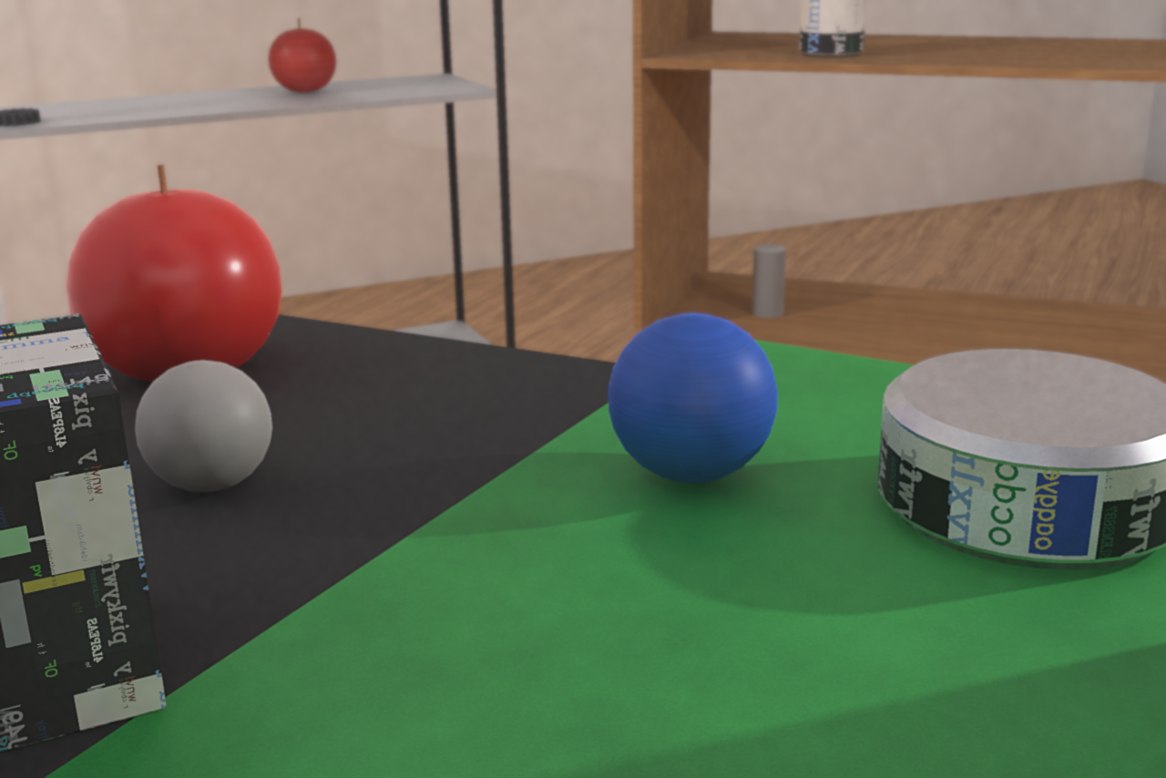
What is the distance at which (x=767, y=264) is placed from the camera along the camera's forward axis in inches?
59.53

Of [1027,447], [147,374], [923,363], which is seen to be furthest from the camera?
[147,374]

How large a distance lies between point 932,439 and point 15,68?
242.3 cm

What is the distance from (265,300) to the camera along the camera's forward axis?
47.7 centimetres

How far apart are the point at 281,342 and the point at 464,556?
0.208 metres

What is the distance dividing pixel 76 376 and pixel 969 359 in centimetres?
25.5

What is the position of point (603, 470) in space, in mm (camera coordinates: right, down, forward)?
(6, 25, 411)

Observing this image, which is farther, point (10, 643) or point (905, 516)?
point (905, 516)

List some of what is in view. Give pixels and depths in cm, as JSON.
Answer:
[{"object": "ball", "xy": [692, 398], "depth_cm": 37.2}]

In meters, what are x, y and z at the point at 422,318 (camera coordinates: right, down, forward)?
(-0.318, -0.140, 2.598)

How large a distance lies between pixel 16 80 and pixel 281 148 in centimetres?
50.2

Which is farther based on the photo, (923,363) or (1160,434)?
(923,363)

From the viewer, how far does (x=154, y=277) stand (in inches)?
17.72

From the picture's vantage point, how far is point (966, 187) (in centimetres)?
344.3

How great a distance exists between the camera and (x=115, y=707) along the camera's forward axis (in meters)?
0.288

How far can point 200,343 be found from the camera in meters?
0.462

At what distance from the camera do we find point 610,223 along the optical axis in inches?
119.31

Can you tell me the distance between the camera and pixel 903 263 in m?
2.913
